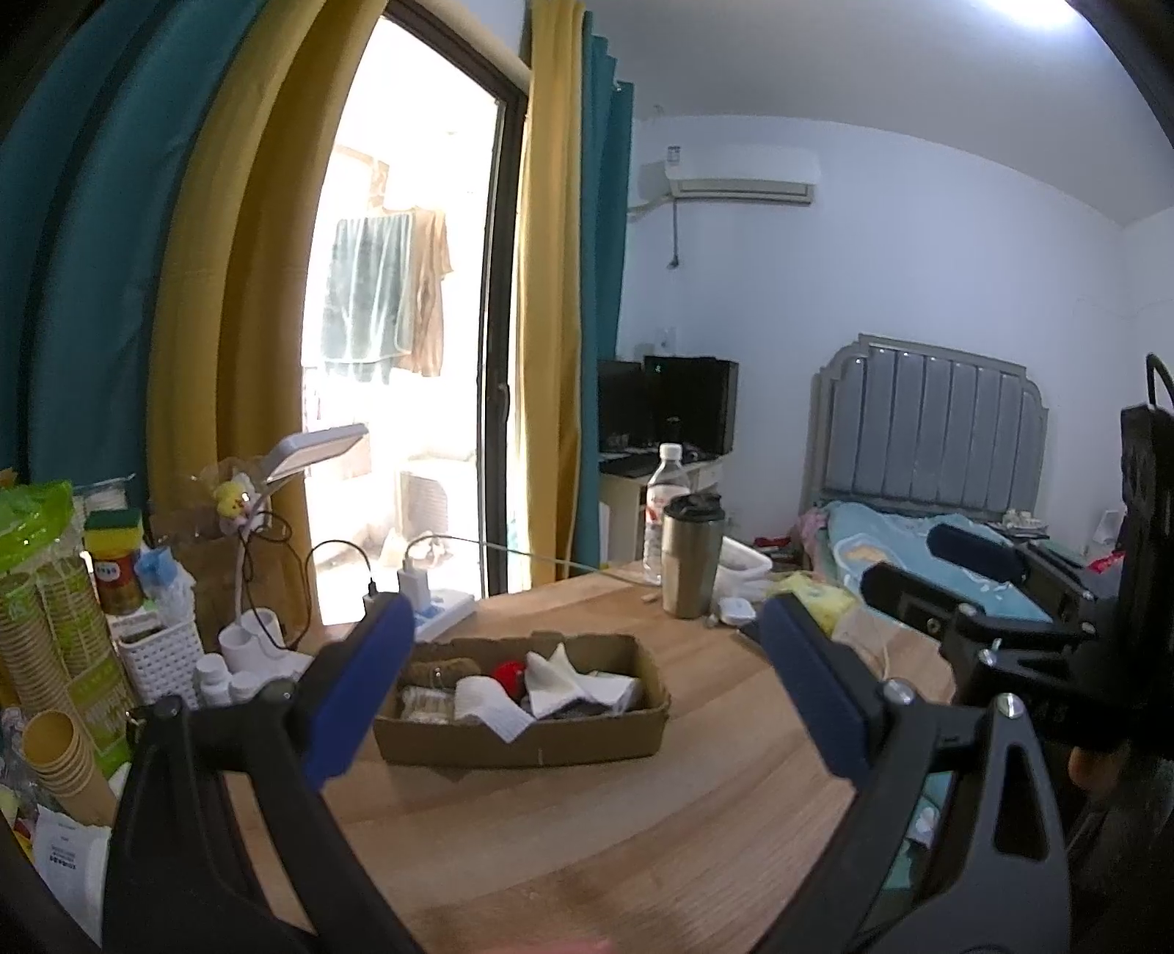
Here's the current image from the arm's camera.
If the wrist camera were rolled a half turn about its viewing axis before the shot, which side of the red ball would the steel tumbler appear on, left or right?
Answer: left
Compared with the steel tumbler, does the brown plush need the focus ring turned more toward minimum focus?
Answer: yes
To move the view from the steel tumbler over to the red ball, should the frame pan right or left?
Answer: left
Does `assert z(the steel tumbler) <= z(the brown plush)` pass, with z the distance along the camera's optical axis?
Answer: no
